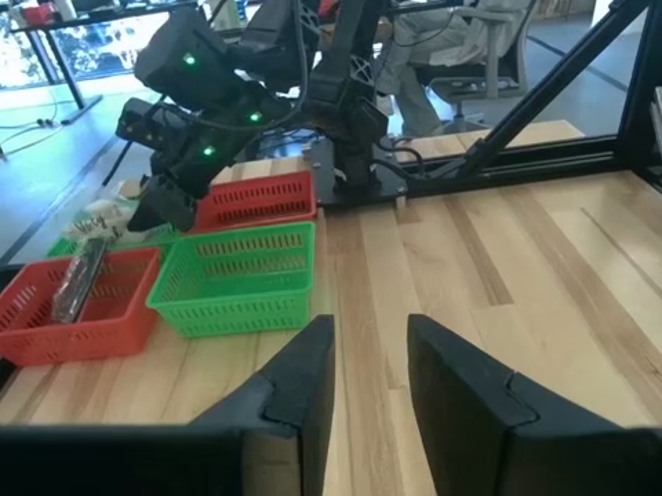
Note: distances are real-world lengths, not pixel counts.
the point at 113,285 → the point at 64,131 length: 410.0 centimetres.
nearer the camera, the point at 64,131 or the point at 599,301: The point at 599,301.
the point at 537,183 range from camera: 57.8 centimetres.
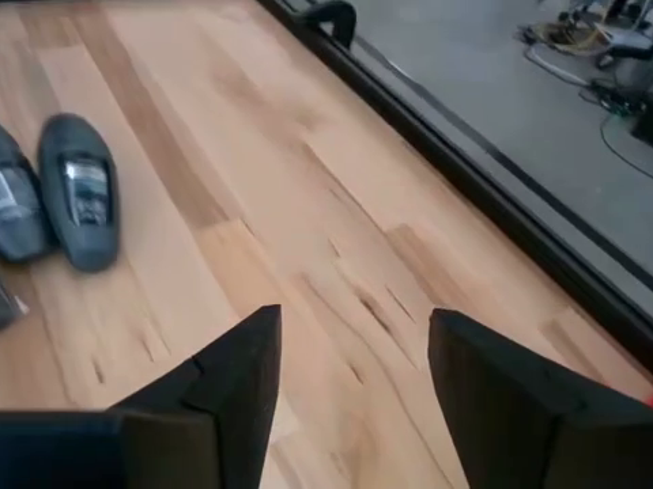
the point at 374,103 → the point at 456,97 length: 206.1 centimetres.
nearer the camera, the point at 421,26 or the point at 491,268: The point at 491,268.
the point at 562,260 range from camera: 33.6 centimetres.
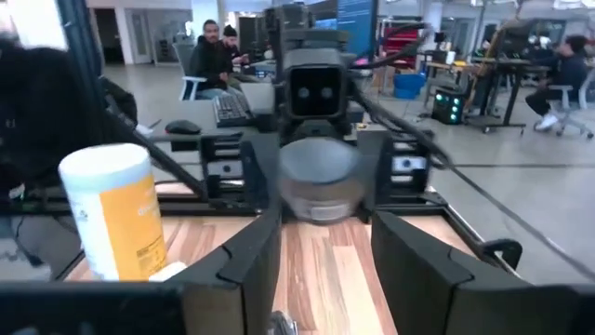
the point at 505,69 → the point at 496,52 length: 25.3 centimetres.
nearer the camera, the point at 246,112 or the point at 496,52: The point at 246,112.
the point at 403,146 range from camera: 24.4 centimetres.
